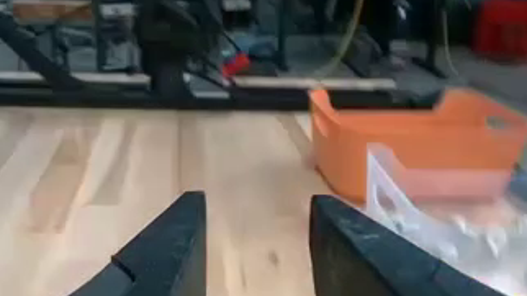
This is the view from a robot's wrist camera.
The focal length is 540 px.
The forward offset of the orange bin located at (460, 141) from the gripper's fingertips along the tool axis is 0.36 meters.
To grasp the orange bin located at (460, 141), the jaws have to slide right.
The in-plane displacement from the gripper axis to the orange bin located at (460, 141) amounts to 0.21 meters to the right and 0.12 meters down.
